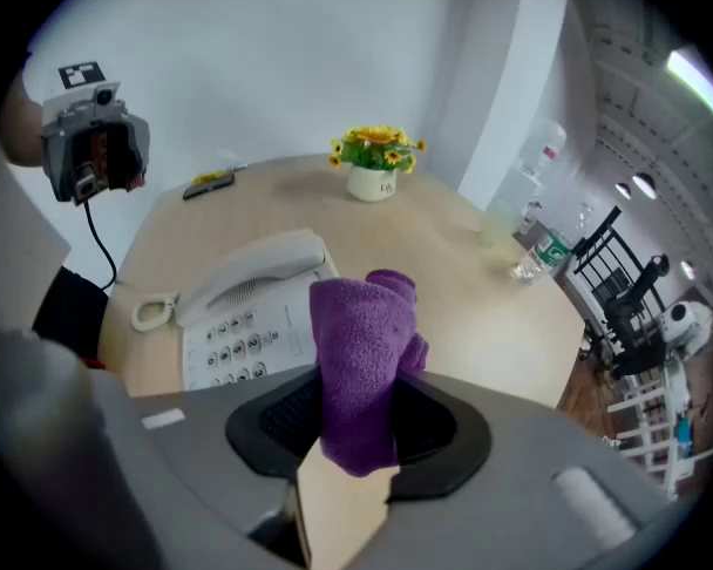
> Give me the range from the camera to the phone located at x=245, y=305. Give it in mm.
175
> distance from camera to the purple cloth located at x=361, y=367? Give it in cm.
7.5
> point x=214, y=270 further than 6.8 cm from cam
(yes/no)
yes
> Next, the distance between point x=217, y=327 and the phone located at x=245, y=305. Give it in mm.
42
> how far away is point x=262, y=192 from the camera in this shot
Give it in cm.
40.8
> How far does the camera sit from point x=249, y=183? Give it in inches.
17.4
